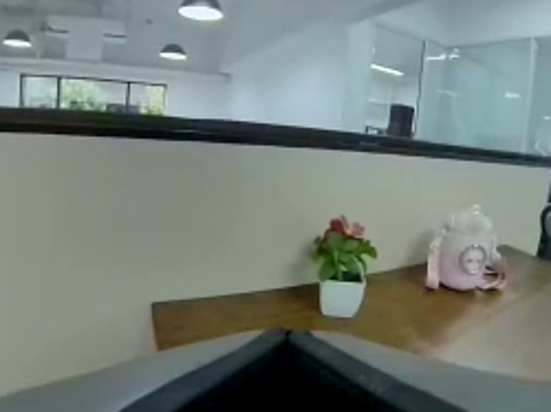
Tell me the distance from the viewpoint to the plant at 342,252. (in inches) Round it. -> 19
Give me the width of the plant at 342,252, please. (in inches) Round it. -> 4
